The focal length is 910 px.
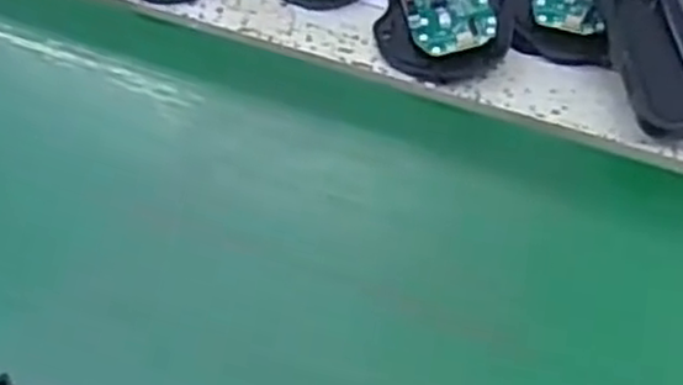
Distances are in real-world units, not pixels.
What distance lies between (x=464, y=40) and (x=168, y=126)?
0.532ft

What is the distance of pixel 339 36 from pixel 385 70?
3.7 centimetres

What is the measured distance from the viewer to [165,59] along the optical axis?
19.95 inches

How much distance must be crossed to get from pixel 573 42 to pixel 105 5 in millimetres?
271

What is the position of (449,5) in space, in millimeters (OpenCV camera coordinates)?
(60, -103, 495)

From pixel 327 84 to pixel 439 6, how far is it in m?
0.08

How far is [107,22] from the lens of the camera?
1.725ft

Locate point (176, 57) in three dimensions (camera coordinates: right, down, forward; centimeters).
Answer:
(-9.2, -7.6, 50.7)

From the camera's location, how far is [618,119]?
0.46 meters

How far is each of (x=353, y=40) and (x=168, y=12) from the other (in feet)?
0.37

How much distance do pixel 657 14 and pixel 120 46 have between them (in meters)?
0.30

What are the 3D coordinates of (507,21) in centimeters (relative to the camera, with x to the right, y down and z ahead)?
(9.0, -9.3, 48.8)

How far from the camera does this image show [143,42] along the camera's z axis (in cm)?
51.6

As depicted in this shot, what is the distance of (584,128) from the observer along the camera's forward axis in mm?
456

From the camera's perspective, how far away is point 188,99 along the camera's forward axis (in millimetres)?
486

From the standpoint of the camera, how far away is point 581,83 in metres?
0.47

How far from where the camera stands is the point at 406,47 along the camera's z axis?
0.50 meters

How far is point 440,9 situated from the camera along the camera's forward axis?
494 mm
